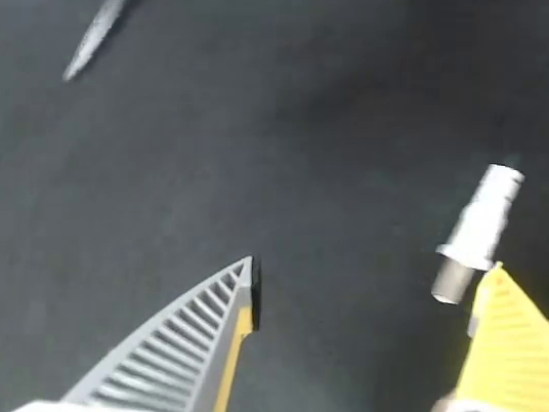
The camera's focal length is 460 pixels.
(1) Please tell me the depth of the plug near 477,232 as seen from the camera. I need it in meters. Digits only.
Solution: 0.18
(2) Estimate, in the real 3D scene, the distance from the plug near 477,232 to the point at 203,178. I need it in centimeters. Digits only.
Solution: 11
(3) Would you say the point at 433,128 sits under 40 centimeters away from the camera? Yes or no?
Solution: Yes
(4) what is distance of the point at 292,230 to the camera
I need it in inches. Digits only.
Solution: 8
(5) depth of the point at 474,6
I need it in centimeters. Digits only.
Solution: 17
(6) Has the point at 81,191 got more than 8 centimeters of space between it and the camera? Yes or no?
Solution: Yes
